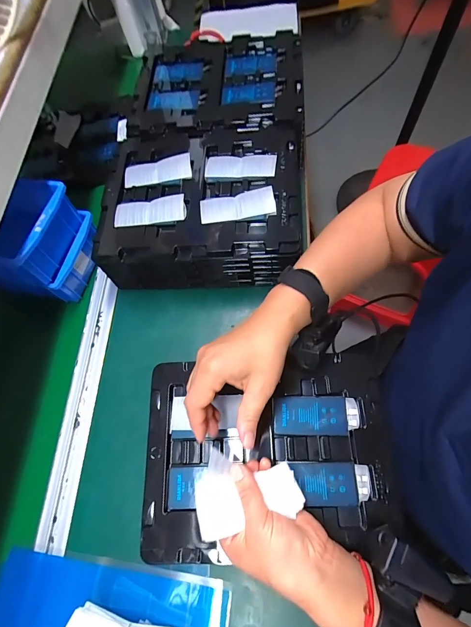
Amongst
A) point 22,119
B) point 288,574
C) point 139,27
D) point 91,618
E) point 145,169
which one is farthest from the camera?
point 139,27

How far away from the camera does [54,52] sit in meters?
0.458

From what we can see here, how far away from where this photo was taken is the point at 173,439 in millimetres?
368

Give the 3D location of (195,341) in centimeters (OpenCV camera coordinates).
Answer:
(-5.8, 4.3, 45.9)

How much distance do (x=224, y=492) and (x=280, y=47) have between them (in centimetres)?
67.9

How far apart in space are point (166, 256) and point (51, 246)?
0.525 feet

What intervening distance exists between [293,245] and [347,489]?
0.291m

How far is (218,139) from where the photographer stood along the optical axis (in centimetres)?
50.8

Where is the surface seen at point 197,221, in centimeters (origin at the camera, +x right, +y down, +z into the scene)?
(-5.0, -12.1, 44.6)

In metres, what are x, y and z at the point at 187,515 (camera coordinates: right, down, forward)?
(-0.052, 0.221, 0.330)

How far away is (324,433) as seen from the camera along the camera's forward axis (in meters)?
0.354

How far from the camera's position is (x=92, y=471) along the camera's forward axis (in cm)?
39.6

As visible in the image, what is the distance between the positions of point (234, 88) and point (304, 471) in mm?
572

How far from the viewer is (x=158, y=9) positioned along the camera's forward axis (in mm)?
718

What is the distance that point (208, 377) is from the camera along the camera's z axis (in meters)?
0.279

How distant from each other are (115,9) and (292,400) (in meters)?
0.821

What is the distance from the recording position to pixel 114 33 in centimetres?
72.8

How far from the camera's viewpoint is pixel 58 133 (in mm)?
665

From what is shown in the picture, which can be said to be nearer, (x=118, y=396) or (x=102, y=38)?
(x=118, y=396)

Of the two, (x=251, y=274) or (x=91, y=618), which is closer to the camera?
(x=91, y=618)

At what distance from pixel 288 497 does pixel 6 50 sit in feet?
1.843

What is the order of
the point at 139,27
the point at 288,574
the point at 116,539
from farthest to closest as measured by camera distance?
the point at 139,27 > the point at 116,539 > the point at 288,574

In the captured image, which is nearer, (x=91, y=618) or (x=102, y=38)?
(x=91, y=618)
